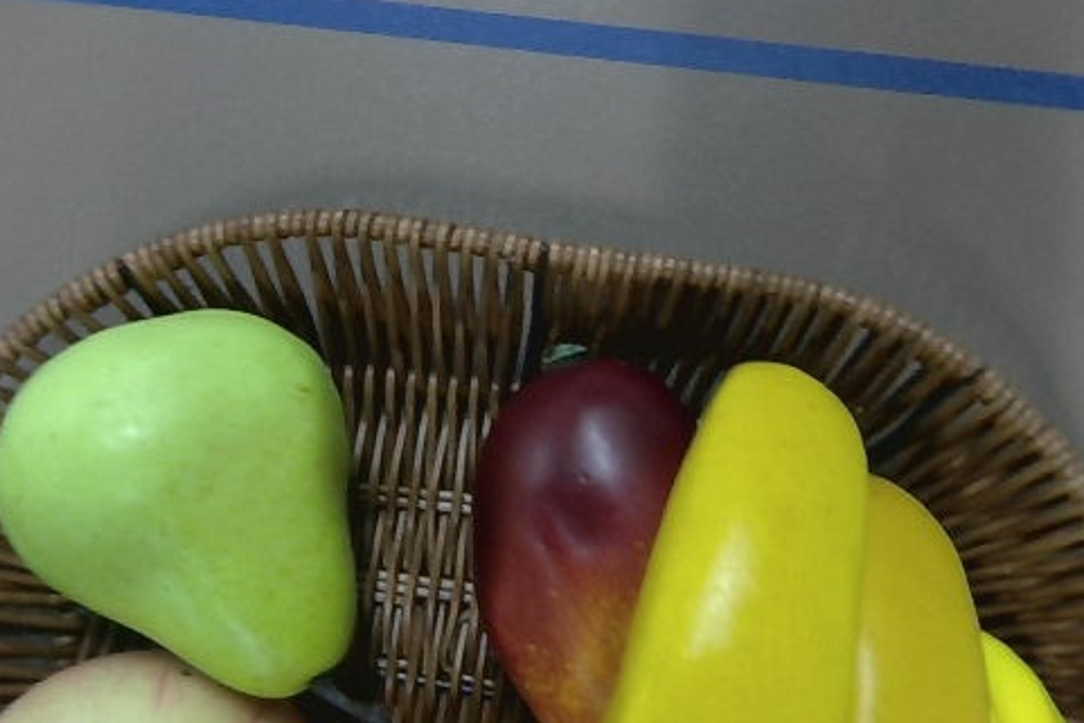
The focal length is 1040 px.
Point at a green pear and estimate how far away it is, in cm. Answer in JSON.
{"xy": [174, 458], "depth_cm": 20.7}
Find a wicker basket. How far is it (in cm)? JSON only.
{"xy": [429, 316], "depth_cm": 25.6}
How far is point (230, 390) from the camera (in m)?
0.214
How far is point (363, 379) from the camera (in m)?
0.268
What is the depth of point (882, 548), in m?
0.173
